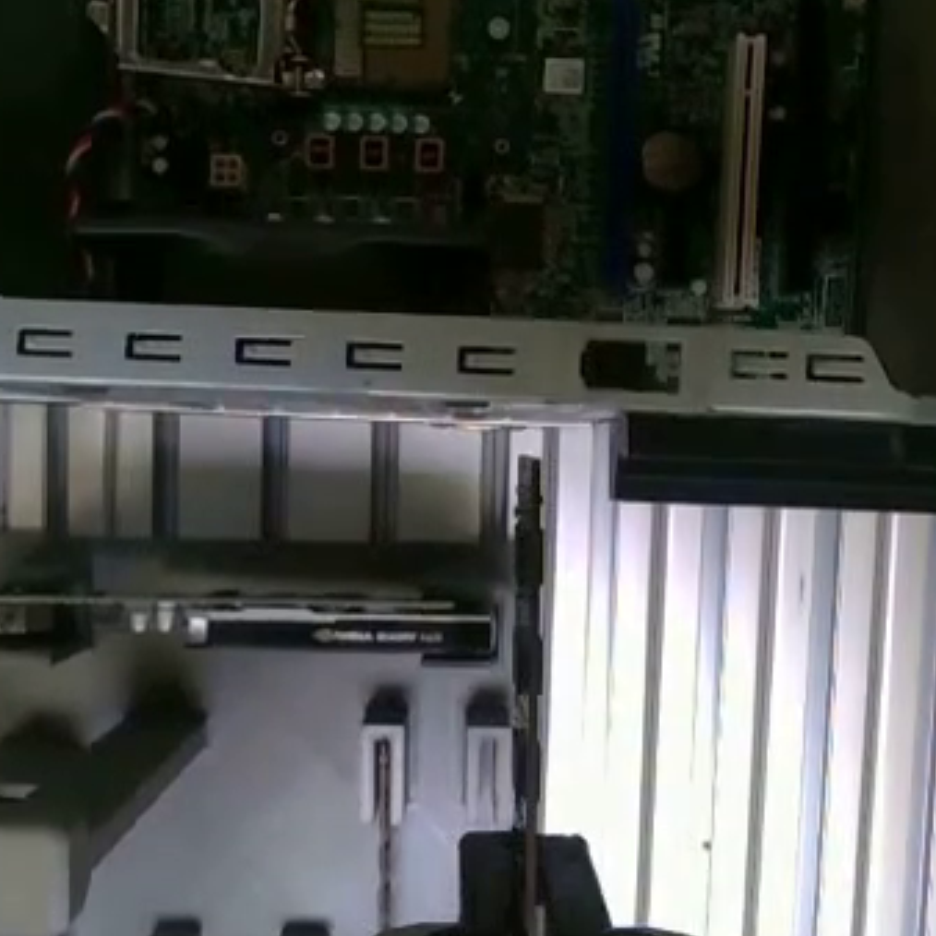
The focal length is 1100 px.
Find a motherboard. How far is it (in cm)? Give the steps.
Pixel: (546, 87)
Opposite edges: (113, 77), (861, 91)
Size in pixels = √((861 - 113)² + (91 - 77)²) = 748 px
True size ≈ 24.6 cm
Depth = focal length × true size / size in pixels = 1100 × 24.6 / 748 = 36.2 cm
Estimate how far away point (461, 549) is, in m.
0.387
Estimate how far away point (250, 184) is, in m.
0.368
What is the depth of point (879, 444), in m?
0.236
